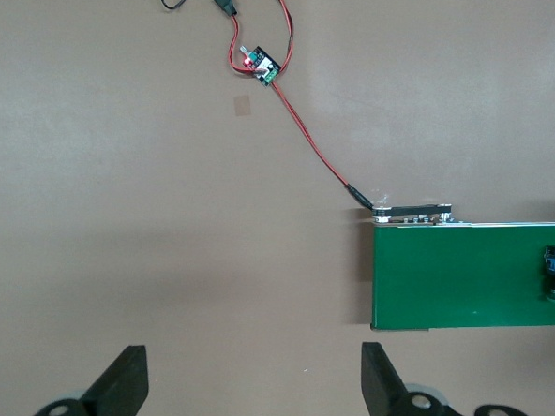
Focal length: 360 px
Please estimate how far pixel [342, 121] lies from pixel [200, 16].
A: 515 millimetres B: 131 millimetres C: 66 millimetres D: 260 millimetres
D

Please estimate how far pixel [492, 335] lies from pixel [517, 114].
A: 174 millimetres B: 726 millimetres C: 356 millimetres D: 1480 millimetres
C

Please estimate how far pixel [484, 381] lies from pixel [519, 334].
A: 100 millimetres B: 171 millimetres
A

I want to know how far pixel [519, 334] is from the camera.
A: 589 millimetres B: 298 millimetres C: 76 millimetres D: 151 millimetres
A

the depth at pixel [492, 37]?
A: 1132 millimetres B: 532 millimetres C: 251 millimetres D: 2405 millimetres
B

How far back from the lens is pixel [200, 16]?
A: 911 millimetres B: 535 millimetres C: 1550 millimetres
B

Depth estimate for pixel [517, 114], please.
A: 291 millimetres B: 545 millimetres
B

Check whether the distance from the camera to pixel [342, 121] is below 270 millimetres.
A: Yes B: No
B

